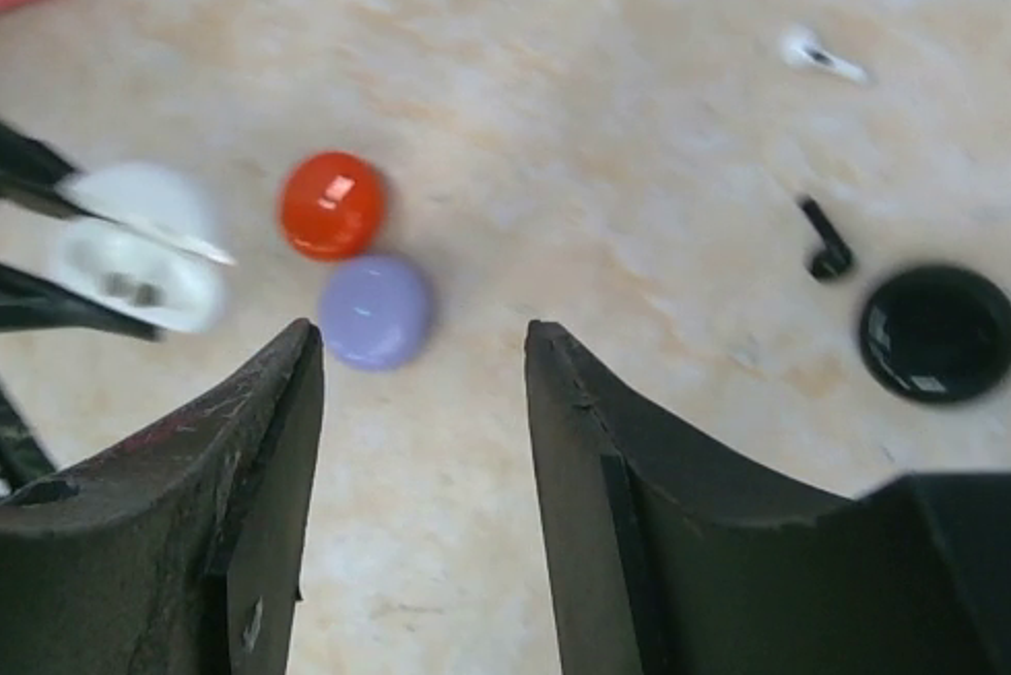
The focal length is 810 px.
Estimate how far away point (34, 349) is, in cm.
41.9
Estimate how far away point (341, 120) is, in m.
0.377
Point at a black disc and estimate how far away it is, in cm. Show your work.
Pixel: (937, 325)
Edges: (931, 400), (946, 267)
Apparent size = sqrt((946 - 931)**2 + (400 - 267)**2) = 134 px
True size ~ 4.4 cm
Depth = focal length * true size / apparent size = 810 * 4.4 / 134 = 26.6 cm
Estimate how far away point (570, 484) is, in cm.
10.2
